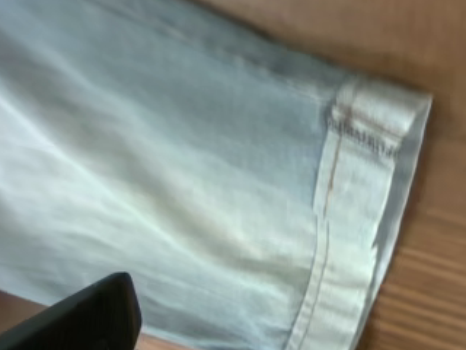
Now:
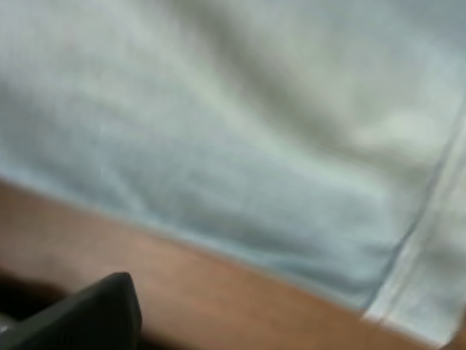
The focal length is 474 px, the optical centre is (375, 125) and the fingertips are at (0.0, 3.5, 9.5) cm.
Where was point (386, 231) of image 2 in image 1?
[279, 318]
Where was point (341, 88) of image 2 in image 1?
[236, 223]
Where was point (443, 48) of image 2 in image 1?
[290, 198]
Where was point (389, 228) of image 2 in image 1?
[281, 316]
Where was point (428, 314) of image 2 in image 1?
out of view
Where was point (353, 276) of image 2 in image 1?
out of view
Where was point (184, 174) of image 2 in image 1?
[144, 284]
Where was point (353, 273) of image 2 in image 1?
out of view
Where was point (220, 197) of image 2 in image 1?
[169, 300]
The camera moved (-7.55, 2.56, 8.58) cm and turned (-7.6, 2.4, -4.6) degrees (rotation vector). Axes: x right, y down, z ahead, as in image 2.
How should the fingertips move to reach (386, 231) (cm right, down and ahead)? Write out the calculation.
Match in image 1: (279, 318)
Lens distortion: small
Corrected for the turn = (279, 318) rotated by (7.6, -2.4, 4.6) degrees = (250, 241)
Parallax in x = 250 − 386 = -136 px
Pixels from centre = 250 − 375 = -125 px
Depth = (focal length × move right − pixels from centre × move ahead) ÷ parallax = (474 × (-7.55) − (-125) × 8.58) ÷ (-136) = (-3578.7 − (-1072.5)) ÷ (-136) = -2506.2 ÷ (-136) = 18.4 cm
Right of the camera = (x − centre x) × depth ÷ focal length = (386 − 375) × 18.4 ÷ 474 = 0.4 cm
Down from the camera = (y − centre y) × depth ÷ focal length = (231 − 125) × 18.4 ÷ 474 = 4.1 cm
Offset = (right, down, depth) − fingertips = (0.4, 4.1, 18.4) − (0.0, 3.5, 9.5) = (0.4, 0.6, 8.9) cm
Would the fingertips close on that exact spot? no
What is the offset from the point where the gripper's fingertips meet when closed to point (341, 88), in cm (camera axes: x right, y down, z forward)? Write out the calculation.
Match in image 1: (236, 223)
Lens distortion: small
Corrected for the turn = (236, 223) rotated by (7.6, -2.4, 4.6) degrees = (212, 148)
Parallax in x = 212 − 341 = -129 px
Pixels from centre = 212 − 375 = -163 px
Depth = (focal length × move right − pixels from centre × move ahead) ÷ parallax = (474 × (-7.55) − (-163) × 8.58) ÷ (-129) = (-3578.7 − (-1398.54)) ÷ (-129) = -2180.16 ÷ (-129) = 16.9 cm
Right of the camera = (x − centre x) × depth ÷ focal length = (341 − 375) × 16.9 ÷ 474 = -1.2 cm
Down from the camera = (y − centre y) × depth ÷ focal length = (88 − 125) × 16.9 ÷ 474 = -1.3 cm
Offset = (right, down, depth) − fingertips = (-1.2, -1.3, 16.9) − (0.0, 3.5, 9.5) = (-1.2, -4.8, 7.4) cm
Would the fingertips close on that exact spot? no
